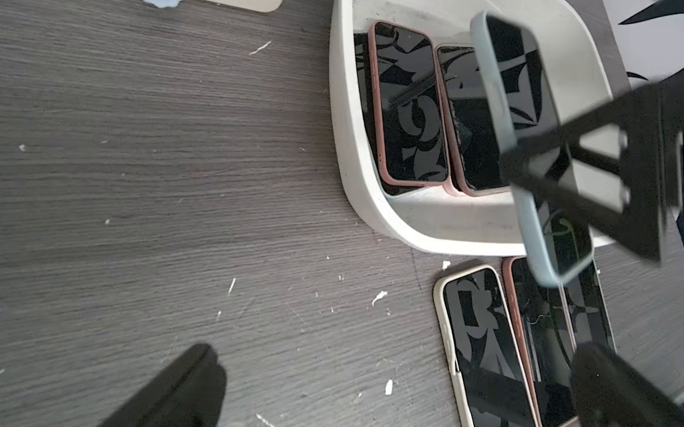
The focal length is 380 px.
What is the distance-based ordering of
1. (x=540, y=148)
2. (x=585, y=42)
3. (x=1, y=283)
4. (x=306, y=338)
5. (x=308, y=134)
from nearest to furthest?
(x=540, y=148) → (x=1, y=283) → (x=306, y=338) → (x=308, y=134) → (x=585, y=42)

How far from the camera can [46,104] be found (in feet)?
0.78

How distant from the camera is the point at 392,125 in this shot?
0.32 m

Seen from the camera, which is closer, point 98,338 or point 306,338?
point 98,338

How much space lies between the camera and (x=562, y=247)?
19.2cm

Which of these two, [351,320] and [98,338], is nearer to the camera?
[98,338]

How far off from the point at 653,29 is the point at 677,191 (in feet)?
2.37

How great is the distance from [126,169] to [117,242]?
4.3 centimetres

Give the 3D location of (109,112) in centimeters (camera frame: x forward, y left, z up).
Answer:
(25.2, 14.5, 6.2)

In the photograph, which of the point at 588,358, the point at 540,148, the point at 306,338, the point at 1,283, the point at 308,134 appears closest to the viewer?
the point at 588,358

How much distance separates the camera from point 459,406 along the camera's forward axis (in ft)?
1.05

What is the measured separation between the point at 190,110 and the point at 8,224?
110 millimetres

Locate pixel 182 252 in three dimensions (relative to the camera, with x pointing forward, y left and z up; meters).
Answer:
(0.257, 0.098, -0.021)

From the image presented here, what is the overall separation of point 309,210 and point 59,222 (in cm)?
14.7

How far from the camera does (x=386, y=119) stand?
0.32 m

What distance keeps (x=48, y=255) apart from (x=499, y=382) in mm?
335

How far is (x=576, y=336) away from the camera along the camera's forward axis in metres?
0.40

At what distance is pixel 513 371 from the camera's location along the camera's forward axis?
1.136ft

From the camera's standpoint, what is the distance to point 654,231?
0.447 ft

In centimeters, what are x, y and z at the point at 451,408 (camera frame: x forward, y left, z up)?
(32.1, -9.1, -14.6)

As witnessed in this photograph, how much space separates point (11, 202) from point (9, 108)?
0.169 feet

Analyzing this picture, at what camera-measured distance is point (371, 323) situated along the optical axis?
30.2 cm
